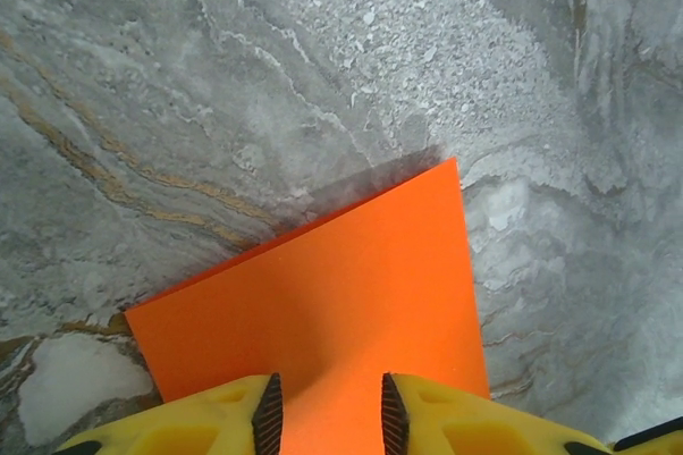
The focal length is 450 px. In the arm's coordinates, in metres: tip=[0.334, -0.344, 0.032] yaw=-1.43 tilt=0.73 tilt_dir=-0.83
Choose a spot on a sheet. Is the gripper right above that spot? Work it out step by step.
Sheet: at (332, 298)
Going straight down, the gripper lands at: (293, 375)
Gap right in the picture: about 0.011 m
Gap up in the picture: about 0.018 m
Picture right, in the arm's axes = (cos(yaw), sin(yaw)) = (cos(-1.43), sin(-1.43)) = (0.140, -0.990)
Picture up, in the arm's axes = (-sin(yaw), cos(yaw)) = (0.990, 0.140)
Move = gap right * picture right + gap up * picture up = 0.011 * (0.140, -0.990) + 0.018 * (0.990, 0.140) = (0.019, -0.008) m
Goal = tip + move = (0.334, -0.344) + (0.019, -0.008) = (0.353, -0.352) m
Length of the move = sqrt(0.019^2 + (-0.008)^2) = 0.021 m
Lined up (within 0.02 m)? 0.021 >= 0.02, so no
